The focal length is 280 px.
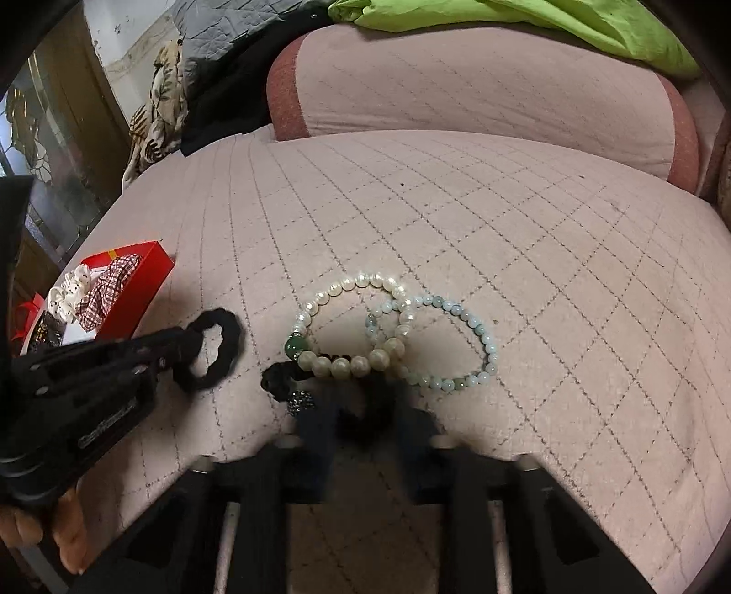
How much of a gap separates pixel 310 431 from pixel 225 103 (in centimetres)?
64.9

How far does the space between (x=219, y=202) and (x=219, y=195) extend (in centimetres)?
2.4

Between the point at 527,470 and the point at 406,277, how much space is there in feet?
0.393

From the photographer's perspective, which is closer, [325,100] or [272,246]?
[272,246]

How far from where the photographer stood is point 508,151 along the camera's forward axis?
23.9 cm

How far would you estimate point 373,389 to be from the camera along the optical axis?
0.123 metres

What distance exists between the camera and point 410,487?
6.6 centimetres

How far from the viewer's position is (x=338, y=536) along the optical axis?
8.9 cm

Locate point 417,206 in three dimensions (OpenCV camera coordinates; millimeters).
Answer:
(42, -81, 195)

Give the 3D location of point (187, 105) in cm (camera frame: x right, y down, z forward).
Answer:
(-44.8, -54.3, 46.6)

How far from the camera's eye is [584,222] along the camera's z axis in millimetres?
157

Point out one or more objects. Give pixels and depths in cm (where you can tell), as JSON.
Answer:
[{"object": "pearl bracelet", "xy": [352, 320]}, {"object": "black scrunchie", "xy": [215, 347], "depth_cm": 15.6}, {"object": "red box", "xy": [137, 283], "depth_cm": 18.0}, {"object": "pale blue-green bracelet", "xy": [457, 342]}]

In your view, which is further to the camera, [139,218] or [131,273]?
[139,218]

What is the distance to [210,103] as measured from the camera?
16.16 inches

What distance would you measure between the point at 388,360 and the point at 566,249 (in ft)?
0.464

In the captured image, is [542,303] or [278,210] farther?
[278,210]

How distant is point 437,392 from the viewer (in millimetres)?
119

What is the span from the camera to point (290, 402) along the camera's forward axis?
123 millimetres
